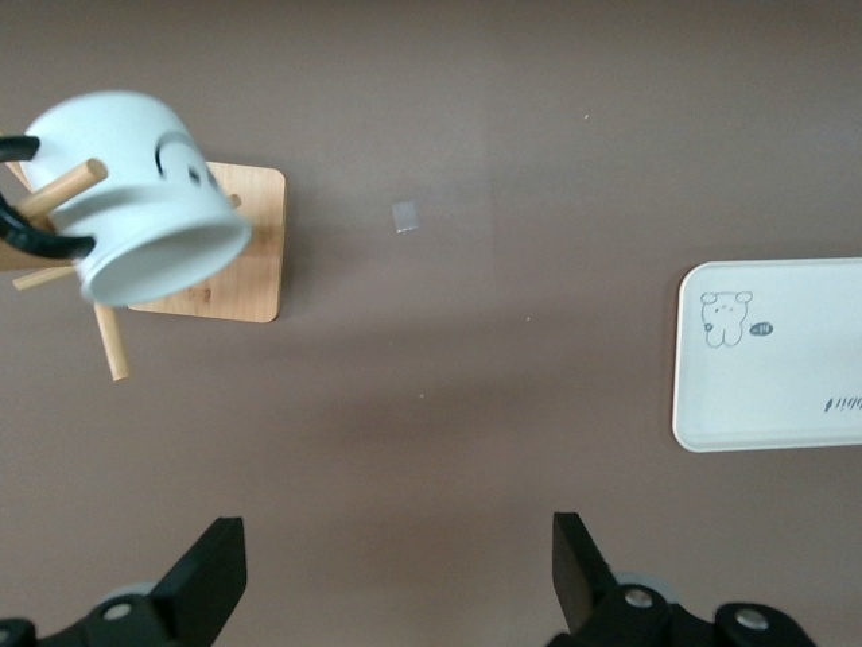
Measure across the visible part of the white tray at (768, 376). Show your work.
Real span ≈ 22.0 cm
Opposite edges: (767, 262), (767, 448)
Apparent span = 448 - 262 = 186 px
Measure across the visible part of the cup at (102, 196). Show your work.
Real span ≈ 12.1 cm
Opposite edges: (46, 112), (167, 294)
Apparent span = √((167 - 46)² + (294 - 112)²) = 219 px
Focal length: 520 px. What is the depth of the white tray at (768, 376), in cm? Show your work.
Distance from the camera = focal length × real span / apparent span = 520 × 22.0 / 186 = 61.5 cm
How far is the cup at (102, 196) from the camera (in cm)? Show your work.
Distance from the camera = focal length × real span / apparent span = 520 × 12.1 / 219 = 28.7 cm
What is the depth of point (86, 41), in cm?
50.9
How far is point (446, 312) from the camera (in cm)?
57.1
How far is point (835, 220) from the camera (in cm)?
57.5
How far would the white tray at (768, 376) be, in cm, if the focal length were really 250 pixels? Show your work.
Distance from the camera = focal length × real span / apparent span = 250 × 22.0 / 186 = 29.6 cm
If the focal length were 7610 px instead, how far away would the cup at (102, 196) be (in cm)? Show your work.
Distance from the camera = focal length × real span / apparent span = 7610 × 12.1 / 219 = 420.5 cm
